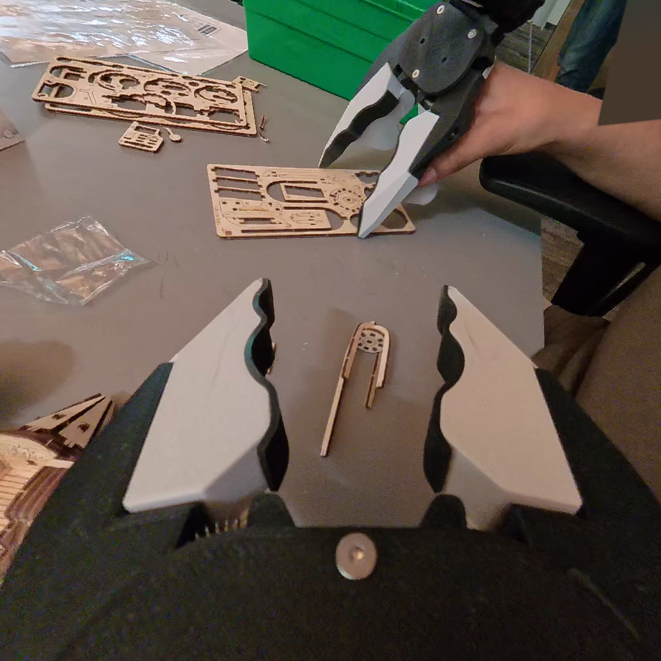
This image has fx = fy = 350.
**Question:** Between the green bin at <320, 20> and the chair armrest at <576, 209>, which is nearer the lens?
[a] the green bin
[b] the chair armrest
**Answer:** [b]

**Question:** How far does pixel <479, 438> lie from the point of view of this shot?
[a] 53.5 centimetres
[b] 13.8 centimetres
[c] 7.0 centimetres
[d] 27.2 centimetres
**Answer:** [c]

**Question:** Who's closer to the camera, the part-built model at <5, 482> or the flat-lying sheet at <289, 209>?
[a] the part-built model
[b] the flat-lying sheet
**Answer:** [a]

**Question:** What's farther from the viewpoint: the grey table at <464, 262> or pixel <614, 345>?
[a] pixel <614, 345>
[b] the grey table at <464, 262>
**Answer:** [b]

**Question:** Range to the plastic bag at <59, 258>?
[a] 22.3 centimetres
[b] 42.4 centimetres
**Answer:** [a]

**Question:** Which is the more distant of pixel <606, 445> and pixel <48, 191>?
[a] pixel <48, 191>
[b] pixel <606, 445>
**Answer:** [a]

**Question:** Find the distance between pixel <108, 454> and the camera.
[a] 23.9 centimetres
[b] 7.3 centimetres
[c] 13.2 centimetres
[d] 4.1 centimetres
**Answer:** [b]

